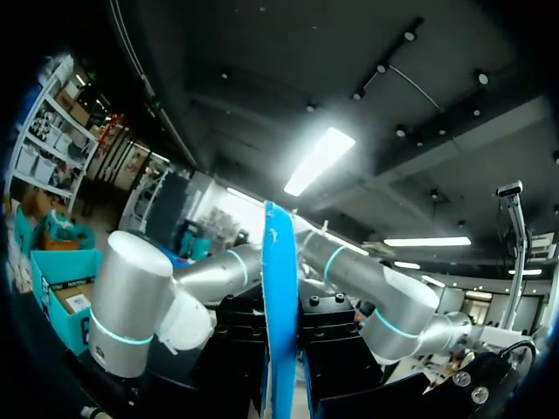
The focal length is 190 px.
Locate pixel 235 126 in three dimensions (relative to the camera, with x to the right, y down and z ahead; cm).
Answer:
(-87.4, -156.6, 292.4)

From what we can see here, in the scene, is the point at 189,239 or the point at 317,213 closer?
the point at 189,239

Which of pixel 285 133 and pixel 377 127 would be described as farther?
pixel 285 133

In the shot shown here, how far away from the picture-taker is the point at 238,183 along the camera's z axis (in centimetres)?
471.8

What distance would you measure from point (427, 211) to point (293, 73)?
3.038 meters

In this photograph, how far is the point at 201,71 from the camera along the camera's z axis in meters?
1.897

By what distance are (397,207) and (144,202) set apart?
5342 mm

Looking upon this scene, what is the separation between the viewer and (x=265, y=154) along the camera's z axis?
3.493 m

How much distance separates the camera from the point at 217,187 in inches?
190.26

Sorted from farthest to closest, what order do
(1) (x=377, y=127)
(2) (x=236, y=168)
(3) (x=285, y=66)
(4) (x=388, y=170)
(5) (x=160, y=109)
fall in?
(2) (x=236, y=168) > (5) (x=160, y=109) > (4) (x=388, y=170) > (1) (x=377, y=127) > (3) (x=285, y=66)

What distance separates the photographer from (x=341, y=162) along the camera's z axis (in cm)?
279.0

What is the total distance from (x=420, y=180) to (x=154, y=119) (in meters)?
5.478

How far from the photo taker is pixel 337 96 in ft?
5.678

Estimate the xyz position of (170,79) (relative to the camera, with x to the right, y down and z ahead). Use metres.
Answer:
(-1.872, -2.213, 1.976)

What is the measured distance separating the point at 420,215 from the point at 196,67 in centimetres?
434.6

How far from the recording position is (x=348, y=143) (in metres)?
1.652

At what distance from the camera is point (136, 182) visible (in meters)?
3.367

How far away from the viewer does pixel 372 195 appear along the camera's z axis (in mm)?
2954

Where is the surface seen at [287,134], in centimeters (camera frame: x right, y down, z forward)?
(4.5, -123.1, 267.0)

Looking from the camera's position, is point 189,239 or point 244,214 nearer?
point 189,239

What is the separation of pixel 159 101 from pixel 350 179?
154.27 inches

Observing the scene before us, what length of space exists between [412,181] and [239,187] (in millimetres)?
3950

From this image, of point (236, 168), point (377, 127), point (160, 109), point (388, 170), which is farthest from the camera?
point (236, 168)
